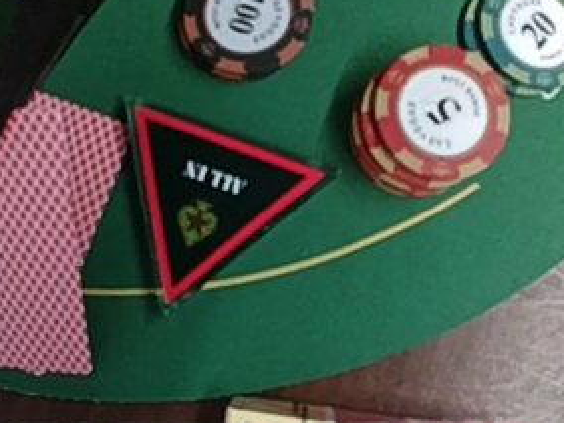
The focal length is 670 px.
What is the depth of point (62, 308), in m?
0.203
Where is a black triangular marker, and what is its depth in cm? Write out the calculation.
Pixel: (213, 191)
Edges: (173, 302), (232, 135)
Span in pixels = sqrt((232 - 173)^2 + (302 - 135)^2) = 177 px
Actual span ≈ 5.3 cm
Depth = focal length * actual span / span in pixels = 670 * 5.3 / 177 = 20.1 cm
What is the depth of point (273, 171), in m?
0.195
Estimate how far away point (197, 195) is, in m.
0.196
